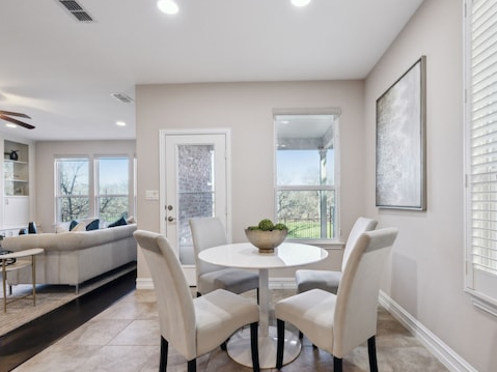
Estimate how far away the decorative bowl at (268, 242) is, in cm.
198.5
